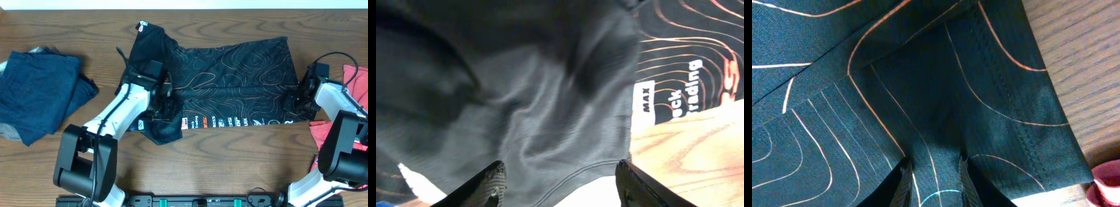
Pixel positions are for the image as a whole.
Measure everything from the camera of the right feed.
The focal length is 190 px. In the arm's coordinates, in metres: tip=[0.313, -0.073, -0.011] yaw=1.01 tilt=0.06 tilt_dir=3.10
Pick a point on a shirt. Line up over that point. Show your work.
Shirt: pixel (924, 98)
Going straight down, the gripper lands at: (934, 167)
Error right in the picture ≈ -0.005 m
Error up in the picture ≈ 0.037 m
Picture right, in the arm's axes = (cos(yaw), sin(yaw)) = (cos(1.01), sin(1.01)) = (0.532, 0.847)
Picture up, in the arm's axes = (-sin(yaw), cos(yaw)) = (-0.847, 0.532)
Move = error right × picture right + error up × picture up = -0.005 × (0.532, 0.847) + 0.037 × (-0.847, 0.532) = (-0.034, 0.015) m
Target = tip + move = (0.313, -0.073) + (-0.034, 0.015) = (0.279, -0.058) m
Length of the move = √((-0.034)² + 0.015²) = 0.037 m
Lined up before the move (within 0.02 m)? 0.037 ≥ 0.02, so no
